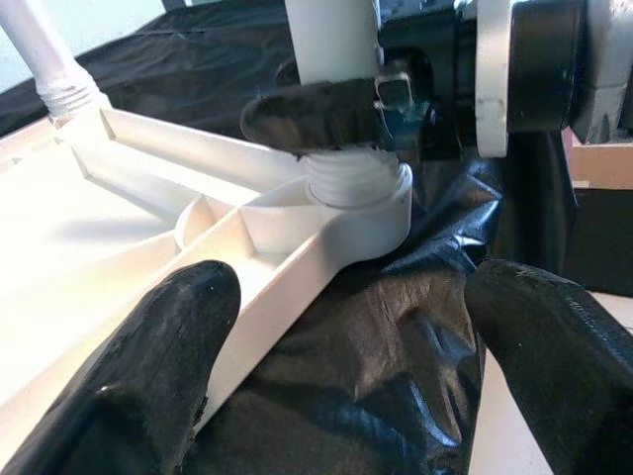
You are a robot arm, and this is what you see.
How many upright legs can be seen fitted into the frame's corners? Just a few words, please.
Two legs

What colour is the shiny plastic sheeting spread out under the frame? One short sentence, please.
The shiny sheeting is black.

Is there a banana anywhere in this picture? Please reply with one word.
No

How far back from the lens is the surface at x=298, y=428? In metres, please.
The surface at x=298, y=428 sits about 0.150 m away.

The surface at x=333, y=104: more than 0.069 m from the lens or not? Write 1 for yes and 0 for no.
1

